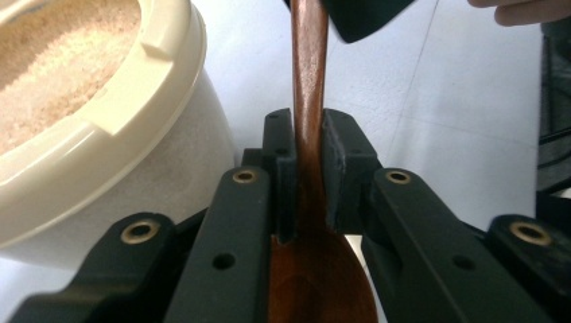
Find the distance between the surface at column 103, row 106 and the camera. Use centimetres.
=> 11.9 cm.
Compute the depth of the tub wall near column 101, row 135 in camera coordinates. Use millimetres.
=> 111 mm.
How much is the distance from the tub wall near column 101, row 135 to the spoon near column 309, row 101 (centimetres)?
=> 8.0 cm.
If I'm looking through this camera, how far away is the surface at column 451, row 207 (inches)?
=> 8.8 in.
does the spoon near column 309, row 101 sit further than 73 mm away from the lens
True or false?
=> True.
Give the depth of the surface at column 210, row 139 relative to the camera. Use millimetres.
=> 192 mm.
